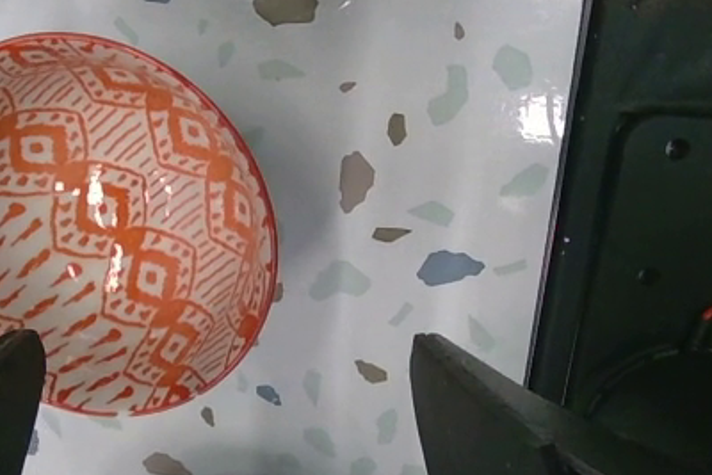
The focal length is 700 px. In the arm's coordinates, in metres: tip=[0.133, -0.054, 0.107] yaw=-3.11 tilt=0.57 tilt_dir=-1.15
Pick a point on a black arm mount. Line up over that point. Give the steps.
Black arm mount: pixel (696, 157)
Going straight down, the gripper lands at: (272, 271)
Gap right in the image ≈ 0.119 m
Gap up in the image ≈ 0.027 m
Image right, in the arm's axes = (cos(yaw), sin(yaw)) = (cos(-3.11), sin(-3.11)) = (-1.000, -0.032)
Image up, in the arm's axes = (-sin(yaw), cos(yaw)) = (0.032, -1.000)
Move = gap right · image right + gap up · image up = 0.119 · (-1.000, -0.032) + 0.027 · (0.032, -1.000) = (-0.118, -0.031) m
New position = tip + move = (0.133, -0.054) + (-0.118, -0.031) = (0.015, -0.085) m
Distance to move = √((-0.118)² + (-0.031)²) = 0.122 m
Already lined up (within 0.02 m)? 0.122 ≥ 0.02, so no
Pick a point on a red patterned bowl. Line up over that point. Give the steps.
Red patterned bowl: pixel (89, 221)
Going straight down, the gripper lands at: (272, 271)
Gap right in the image ≈ -0.075 m
Gap up in the image ≈ -0.004 m
Image right, in the arm's axes = (cos(yaw), sin(yaw)) = (cos(-3.11), sin(-3.11)) = (-1.000, -0.032)
Image up, in the arm's axes = (-sin(yaw), cos(yaw)) = (0.032, -1.000)
Move = gap right · image right + gap up · image up = -0.075 · (-1.000, -0.032) + (-0.004) · (0.032, -1.000) = (0.075, 0.006) m
New position = tip + move = (0.133, -0.054) + (0.075, 0.006) = (0.208, -0.048) m
Distance to move = √(0.075² + 0.006²) = 0.075 m
Already lined up (within 0.02 m)? 0.075 ≥ 0.02, so no
